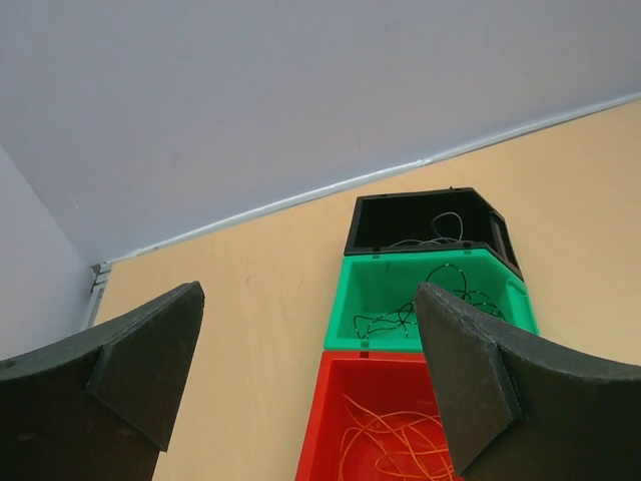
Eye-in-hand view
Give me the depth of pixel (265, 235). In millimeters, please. around 621 mm
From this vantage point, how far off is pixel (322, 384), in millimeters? around 291 mm
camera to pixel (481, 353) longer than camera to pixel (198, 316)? no
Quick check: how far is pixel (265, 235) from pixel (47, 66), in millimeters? around 365 mm
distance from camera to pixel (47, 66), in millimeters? around 507 mm
